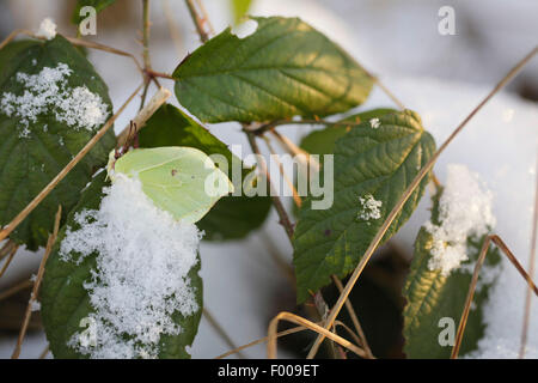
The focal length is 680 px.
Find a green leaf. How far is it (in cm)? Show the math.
Location: (269, 74)
Opposite edges: (176, 79), (365, 72)
Apparent size = √((365 − 176)² + (79 − 72)²) = 189 px
Real size ≈ 5.7 cm
Depth = focal length × real size / apparent size = 680 × 5.7 / 189 = 20.5 cm
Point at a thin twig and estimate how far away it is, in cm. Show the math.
Location: (37, 284)
Opposite edges: (13, 358), (61, 206)
Apparent size = √((61 − 13)² + (358 − 206)²) = 159 px
Real size ≈ 4.4 cm
Depth = focal length × real size / apparent size = 680 × 4.4 / 159 = 18.8 cm
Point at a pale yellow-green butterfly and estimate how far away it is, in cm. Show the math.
Location: (173, 178)
Opposite edges: (109, 157), (232, 192)
Apparent size = √((232 − 109)² + (192 − 157)²) = 128 px
Real size ≈ 3.4 cm
Depth = focal length × real size / apparent size = 680 × 3.4 / 128 = 18.1 cm
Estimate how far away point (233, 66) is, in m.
0.202
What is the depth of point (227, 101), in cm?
19.9
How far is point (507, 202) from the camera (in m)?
0.239
